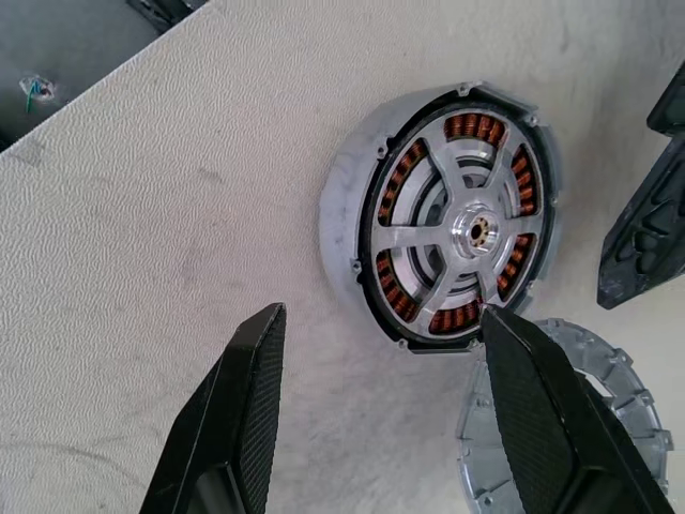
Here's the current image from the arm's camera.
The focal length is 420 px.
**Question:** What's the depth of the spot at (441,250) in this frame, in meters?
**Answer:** It's roughly 0.154 meters from the lens.

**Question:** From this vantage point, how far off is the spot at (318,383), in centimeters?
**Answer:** The depth is 17.3 centimeters.

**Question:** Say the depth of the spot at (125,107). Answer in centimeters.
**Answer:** I'd say 12.4 centimeters.

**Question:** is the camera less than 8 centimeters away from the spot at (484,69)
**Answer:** no

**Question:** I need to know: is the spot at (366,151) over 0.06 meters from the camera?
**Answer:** yes

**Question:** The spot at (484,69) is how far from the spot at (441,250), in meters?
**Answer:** I get 0.090 meters.

